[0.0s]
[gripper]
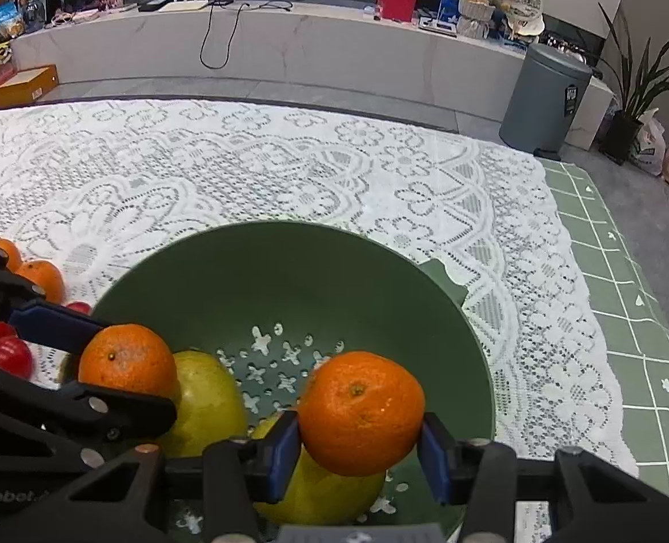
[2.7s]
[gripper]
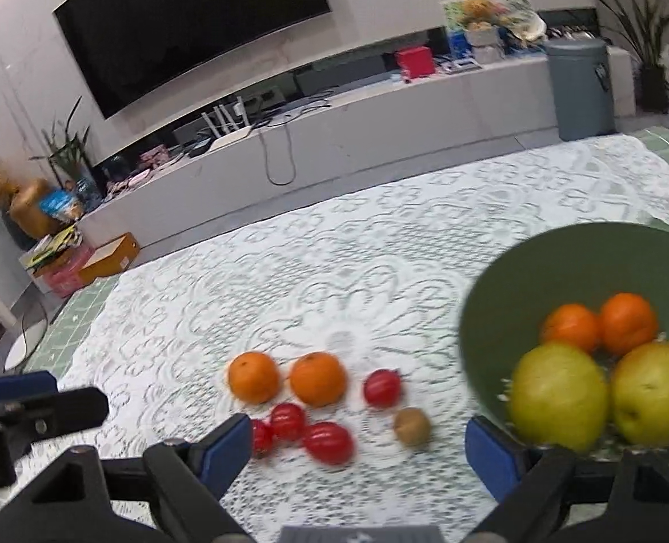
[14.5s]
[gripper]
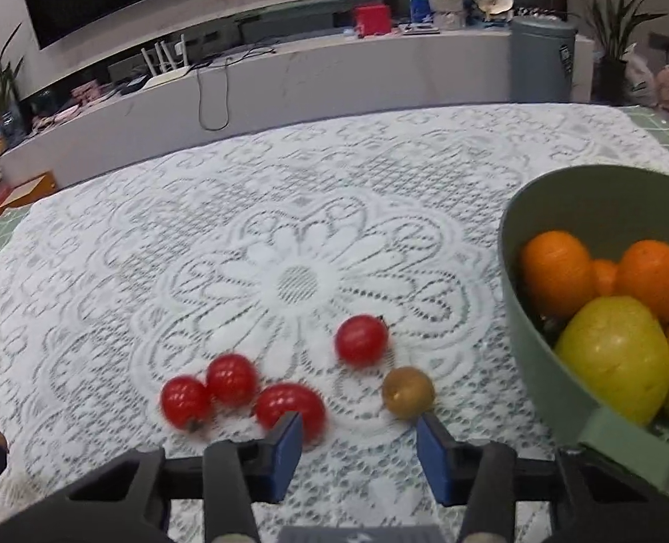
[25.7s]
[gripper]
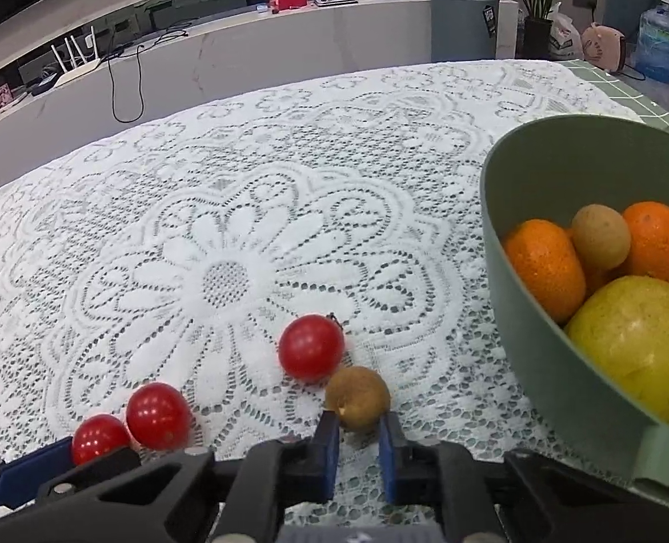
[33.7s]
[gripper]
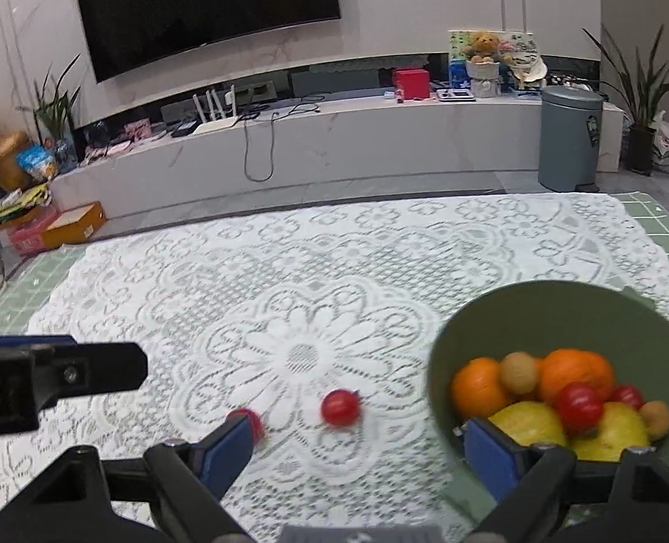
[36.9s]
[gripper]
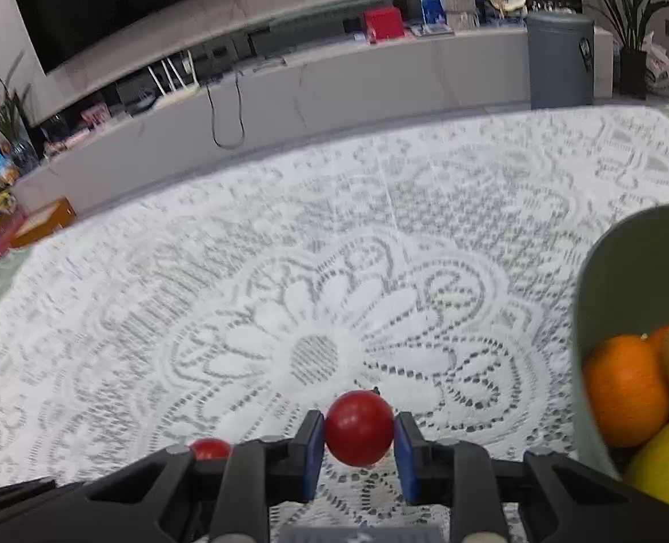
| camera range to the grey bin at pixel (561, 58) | 119.5 cm. |
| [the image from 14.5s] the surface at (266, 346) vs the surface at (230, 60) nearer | The surface at (266, 346). |
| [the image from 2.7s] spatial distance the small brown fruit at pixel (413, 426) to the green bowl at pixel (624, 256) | 19.5 cm. |
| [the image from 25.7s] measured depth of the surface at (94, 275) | 27.1 cm. |
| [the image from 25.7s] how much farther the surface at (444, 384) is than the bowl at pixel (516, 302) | 6.2 cm. |
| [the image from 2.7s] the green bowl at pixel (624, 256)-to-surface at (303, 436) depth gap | 5.0 cm. |
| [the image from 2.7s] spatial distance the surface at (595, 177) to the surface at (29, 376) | 59.1 cm. |
